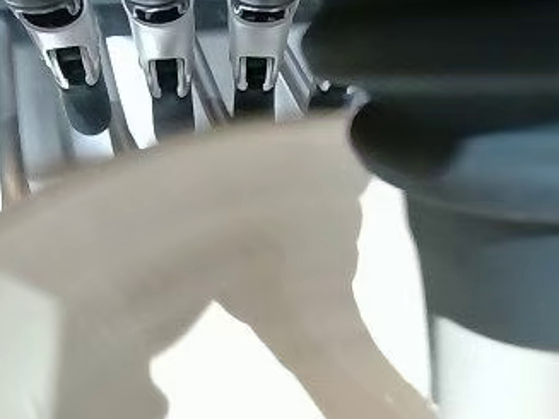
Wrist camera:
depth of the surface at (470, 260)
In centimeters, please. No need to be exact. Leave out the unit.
6

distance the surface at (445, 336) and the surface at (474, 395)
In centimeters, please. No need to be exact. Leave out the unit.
1

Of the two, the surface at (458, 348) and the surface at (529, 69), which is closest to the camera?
surface at (529, 69)

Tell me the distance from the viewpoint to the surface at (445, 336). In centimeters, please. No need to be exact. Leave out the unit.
7

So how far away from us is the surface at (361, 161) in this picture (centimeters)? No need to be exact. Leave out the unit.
7

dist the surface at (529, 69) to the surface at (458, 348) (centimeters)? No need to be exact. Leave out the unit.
4

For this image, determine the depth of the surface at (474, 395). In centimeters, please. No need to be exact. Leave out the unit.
7

